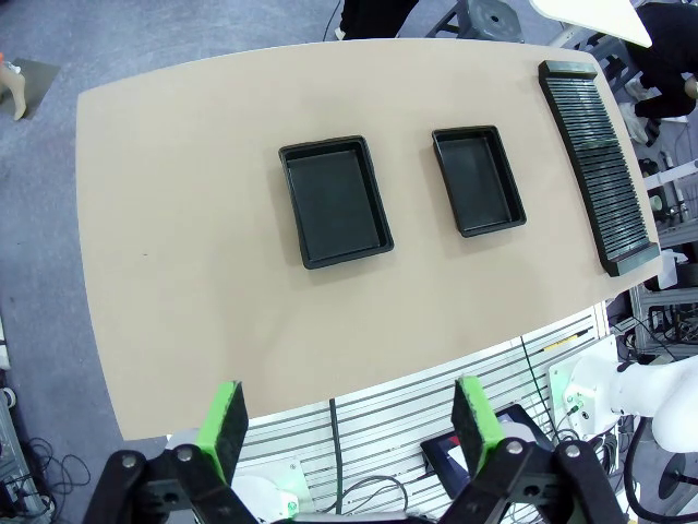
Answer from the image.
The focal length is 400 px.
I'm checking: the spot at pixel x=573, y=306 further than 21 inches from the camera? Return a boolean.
true

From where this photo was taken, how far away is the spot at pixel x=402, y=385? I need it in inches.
The depth is 29 inches.

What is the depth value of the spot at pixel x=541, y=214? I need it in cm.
Around 69 centimeters.

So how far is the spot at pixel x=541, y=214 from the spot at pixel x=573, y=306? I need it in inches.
I'd say 8 inches.

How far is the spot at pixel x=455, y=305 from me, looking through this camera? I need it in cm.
63 centimeters from the camera.

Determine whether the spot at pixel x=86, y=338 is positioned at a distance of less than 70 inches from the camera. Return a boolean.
true

